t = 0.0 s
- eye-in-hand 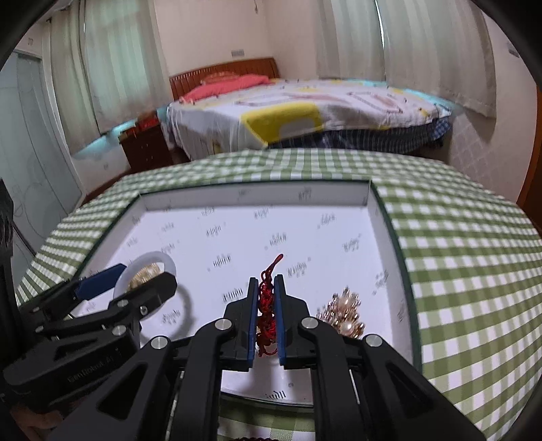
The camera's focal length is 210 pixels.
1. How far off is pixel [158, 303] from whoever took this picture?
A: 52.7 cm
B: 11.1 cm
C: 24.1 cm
B
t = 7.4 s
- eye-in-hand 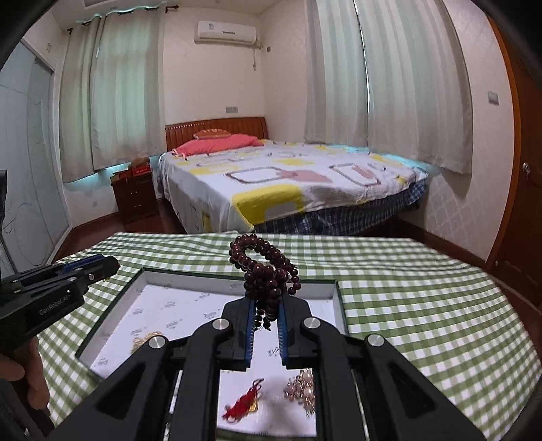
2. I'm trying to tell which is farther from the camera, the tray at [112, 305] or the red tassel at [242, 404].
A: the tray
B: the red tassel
A
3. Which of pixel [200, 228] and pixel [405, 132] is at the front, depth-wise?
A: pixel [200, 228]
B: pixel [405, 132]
A
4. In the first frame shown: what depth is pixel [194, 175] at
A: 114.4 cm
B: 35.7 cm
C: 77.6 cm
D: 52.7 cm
B
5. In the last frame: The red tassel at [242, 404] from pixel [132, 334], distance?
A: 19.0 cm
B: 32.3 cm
A
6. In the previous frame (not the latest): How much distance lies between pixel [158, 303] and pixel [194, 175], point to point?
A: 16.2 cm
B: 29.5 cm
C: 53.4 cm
B
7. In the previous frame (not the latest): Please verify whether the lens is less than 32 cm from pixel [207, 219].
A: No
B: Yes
B
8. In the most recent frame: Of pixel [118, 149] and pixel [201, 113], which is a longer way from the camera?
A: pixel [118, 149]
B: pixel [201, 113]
B
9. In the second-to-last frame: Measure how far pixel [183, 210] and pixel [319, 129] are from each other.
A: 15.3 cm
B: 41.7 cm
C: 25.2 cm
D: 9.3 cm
B
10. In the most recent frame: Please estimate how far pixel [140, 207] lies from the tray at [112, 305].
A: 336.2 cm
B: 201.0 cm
B
